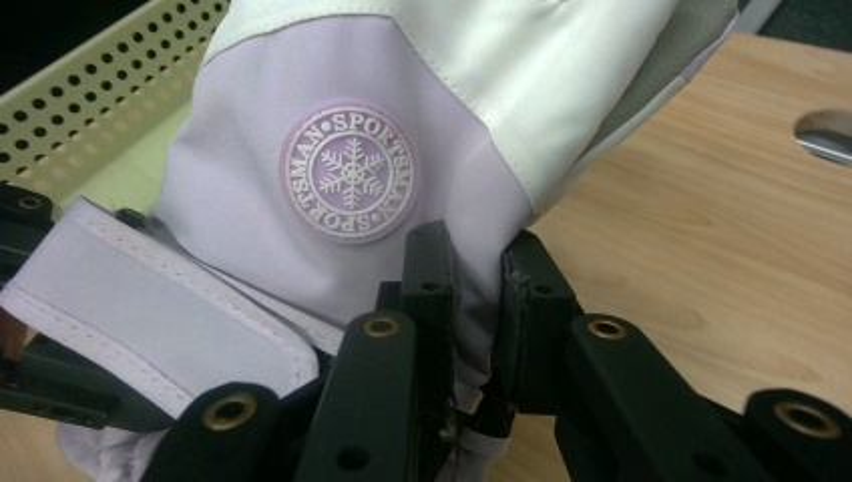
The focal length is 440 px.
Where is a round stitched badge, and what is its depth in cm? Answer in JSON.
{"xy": [346, 155], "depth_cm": 9.2}
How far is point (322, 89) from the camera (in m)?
0.09
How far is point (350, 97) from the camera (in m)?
0.09
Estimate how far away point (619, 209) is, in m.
0.27
